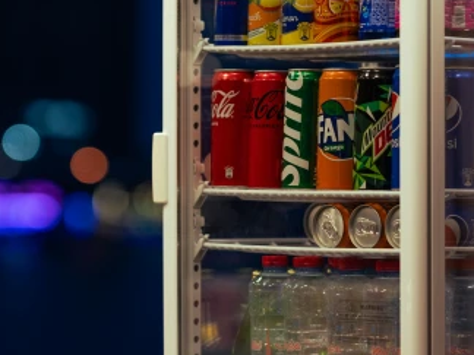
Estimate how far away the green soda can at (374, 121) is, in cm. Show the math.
Edges: (373, 67), (371, 190)
Actual size ≈ 20.3 cm
Apparent size = √((373 - 371)² + (190 - 67)²) = 123 px
Focal length ≈ 3130 px
Distance from the camera = focal length × actual size / apparent size = 3130 × 20.3 / 123 = 516.6 cm
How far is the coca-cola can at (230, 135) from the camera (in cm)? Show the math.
Edges: (232, 69), (225, 186)
Actual size ≈ 20.4 cm
Apparent size = √((232 - 225)² + (186 - 69)²) = 117 px
Distance from the camera = focal length × actual size / apparent size = 3130 × 20.4 / 117 = 545.7 cm
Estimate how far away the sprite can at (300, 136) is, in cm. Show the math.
Edges: (302, 68), (297, 188)
Actual size ≈ 20.5 cm
Apparent size = √((302 - 297)² + (188 - 68)²) = 120 px
Distance from the camera = focal length × actual size / apparent size = 3130 × 20.5 / 120 = 534.7 cm
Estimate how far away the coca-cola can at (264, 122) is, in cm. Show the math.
Edges: (268, 70), (263, 188)
Actual size ≈ 20.4 cm
Apparent size = √((268 - 263)² + (188 - 70)²) = 118 px
Distance from the camera = focal length × actual size / apparent size = 3130 × 20.4 / 118 = 541.1 cm
